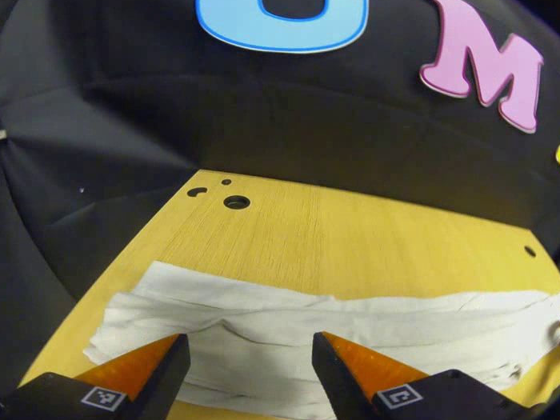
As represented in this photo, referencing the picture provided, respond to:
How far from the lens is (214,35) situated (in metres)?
0.306

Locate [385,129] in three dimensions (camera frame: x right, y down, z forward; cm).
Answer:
(20.0, -17.1, 43.1)

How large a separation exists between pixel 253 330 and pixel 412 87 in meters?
0.471

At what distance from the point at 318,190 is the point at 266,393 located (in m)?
0.475

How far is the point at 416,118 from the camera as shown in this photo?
397mm

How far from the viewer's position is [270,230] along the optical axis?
1.301ft

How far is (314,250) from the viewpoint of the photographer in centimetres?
36.0

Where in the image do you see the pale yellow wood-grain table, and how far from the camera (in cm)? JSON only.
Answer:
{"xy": [346, 234], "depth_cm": 40.9}

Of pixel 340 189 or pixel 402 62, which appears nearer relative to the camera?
pixel 402 62

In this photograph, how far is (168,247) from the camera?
31.8 cm

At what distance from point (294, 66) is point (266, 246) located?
1.085 feet

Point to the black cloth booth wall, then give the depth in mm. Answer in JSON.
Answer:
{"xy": [74, 90], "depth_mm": 369}

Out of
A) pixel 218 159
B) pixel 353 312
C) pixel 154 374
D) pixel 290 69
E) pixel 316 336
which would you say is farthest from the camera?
pixel 218 159

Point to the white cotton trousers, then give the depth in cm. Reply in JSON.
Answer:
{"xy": [333, 325], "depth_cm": 23.0}

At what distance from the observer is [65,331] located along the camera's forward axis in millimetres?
177

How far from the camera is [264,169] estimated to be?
552mm

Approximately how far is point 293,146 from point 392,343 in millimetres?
423

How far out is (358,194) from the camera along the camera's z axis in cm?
57.1

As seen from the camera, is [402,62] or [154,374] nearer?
[154,374]

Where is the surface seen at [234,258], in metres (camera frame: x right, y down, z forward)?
(-0.057, 0.071, 0.319)
